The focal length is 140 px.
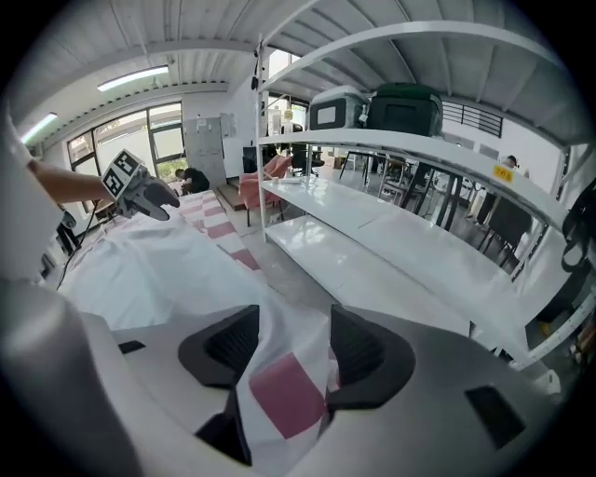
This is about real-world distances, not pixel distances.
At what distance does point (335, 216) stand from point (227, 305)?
633 mm

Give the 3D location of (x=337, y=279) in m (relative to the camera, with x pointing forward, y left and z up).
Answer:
(0.938, -0.276, -0.295)

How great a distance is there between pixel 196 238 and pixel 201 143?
12.422 ft

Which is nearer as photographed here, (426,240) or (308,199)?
(426,240)

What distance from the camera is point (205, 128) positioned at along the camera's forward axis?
244.8 centimetres

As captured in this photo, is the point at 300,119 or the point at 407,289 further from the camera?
the point at 300,119

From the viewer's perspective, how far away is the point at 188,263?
22.1 cm

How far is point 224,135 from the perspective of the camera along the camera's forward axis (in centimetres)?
286.4

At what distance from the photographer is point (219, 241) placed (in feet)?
0.922

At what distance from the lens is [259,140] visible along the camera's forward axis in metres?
0.985

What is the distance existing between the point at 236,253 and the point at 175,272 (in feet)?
0.386

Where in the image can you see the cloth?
[141,271]

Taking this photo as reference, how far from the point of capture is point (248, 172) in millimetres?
3589

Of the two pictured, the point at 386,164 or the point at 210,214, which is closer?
the point at 210,214

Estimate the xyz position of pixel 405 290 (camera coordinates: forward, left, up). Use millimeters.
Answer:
(810, -753, -375)

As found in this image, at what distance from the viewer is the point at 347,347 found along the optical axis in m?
0.069

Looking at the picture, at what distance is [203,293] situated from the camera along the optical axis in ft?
0.578

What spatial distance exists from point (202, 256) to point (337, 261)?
3.258 ft
